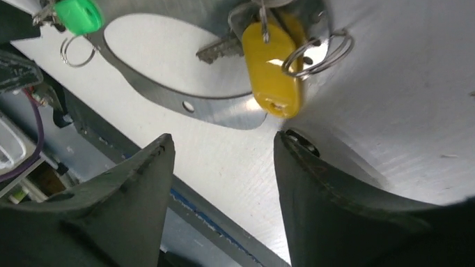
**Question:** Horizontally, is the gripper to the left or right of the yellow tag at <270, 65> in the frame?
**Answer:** left

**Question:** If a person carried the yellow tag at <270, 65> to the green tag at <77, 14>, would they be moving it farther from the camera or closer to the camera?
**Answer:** farther

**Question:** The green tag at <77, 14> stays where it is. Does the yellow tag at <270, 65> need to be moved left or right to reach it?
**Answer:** left

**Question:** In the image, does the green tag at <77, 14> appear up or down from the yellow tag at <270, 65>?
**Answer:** up

